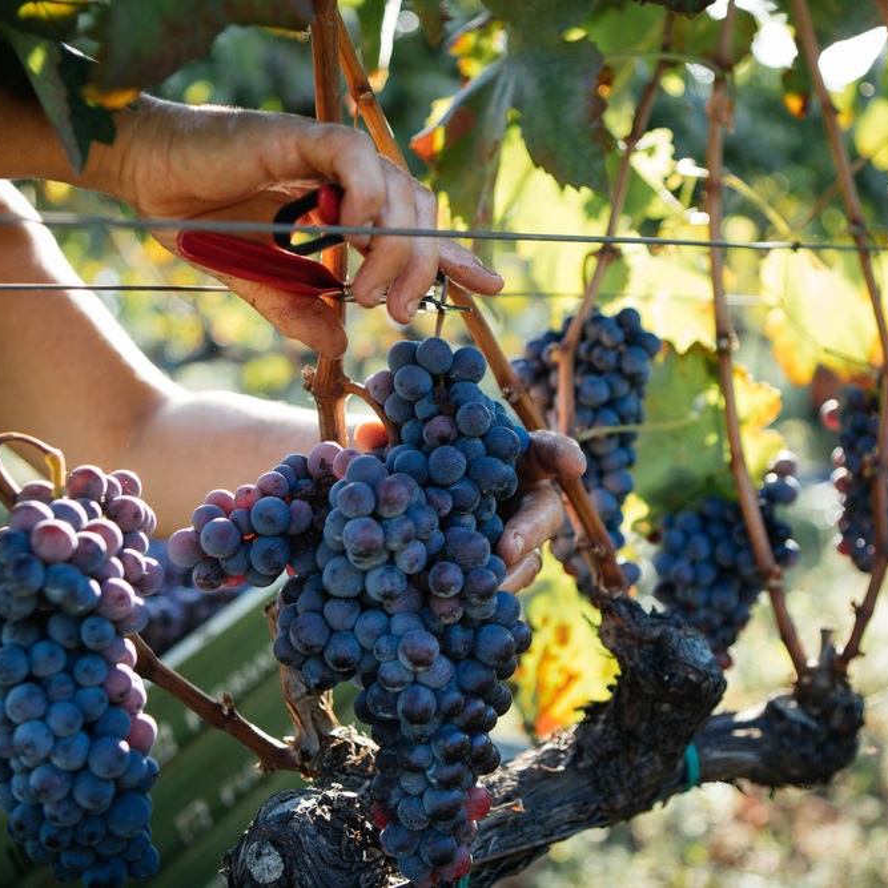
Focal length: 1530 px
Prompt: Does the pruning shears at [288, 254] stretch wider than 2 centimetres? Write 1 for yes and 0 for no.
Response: 1

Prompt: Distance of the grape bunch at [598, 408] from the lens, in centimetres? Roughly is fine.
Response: That's 100 centimetres.

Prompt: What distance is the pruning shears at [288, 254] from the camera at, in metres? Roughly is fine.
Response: The camera is 0.75 metres from the pruning shears at [288, 254].

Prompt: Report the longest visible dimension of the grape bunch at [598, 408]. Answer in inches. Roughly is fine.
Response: Estimated 7 inches.

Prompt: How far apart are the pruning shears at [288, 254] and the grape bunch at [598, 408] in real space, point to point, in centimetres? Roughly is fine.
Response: About 31 centimetres.

